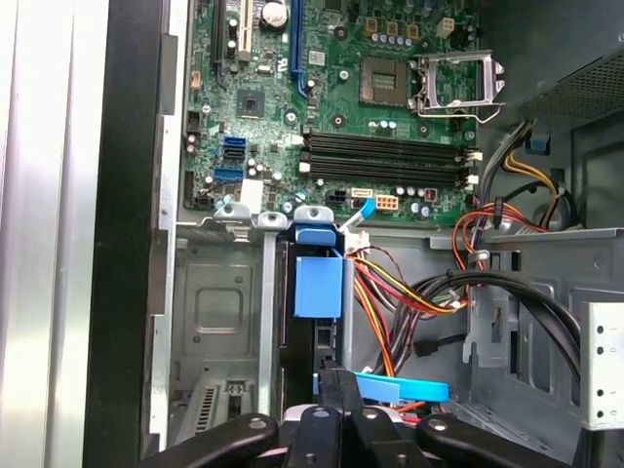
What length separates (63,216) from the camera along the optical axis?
29.5cm

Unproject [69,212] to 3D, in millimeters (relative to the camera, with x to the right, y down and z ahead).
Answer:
(-188, -21, 296)

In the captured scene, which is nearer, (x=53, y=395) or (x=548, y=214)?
(x=53, y=395)

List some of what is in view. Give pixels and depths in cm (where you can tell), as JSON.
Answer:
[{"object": "flat blue cable", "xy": [402, 389]}, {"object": "disk", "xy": [322, 339], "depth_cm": 17.0}, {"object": "metal drive cage", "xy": [216, 305], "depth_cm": 30.7}]

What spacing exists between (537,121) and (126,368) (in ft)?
1.180

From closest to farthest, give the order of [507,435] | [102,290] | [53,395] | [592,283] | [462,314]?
[102,290]
[592,283]
[507,435]
[53,395]
[462,314]

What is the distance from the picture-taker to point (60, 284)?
0.293 m

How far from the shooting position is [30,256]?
0.290 m

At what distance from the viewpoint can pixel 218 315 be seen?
1.008 feet

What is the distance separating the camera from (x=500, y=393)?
0.971 feet

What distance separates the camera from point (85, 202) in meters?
0.299

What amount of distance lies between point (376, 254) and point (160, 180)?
0.218m

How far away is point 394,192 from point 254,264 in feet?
0.422

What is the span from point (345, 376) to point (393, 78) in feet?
0.871

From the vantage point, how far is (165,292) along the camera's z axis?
5.72 inches

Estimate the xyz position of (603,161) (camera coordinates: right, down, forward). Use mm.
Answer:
(254, -68, 332)

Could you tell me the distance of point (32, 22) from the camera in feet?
0.969

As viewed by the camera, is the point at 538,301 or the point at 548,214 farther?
the point at 548,214
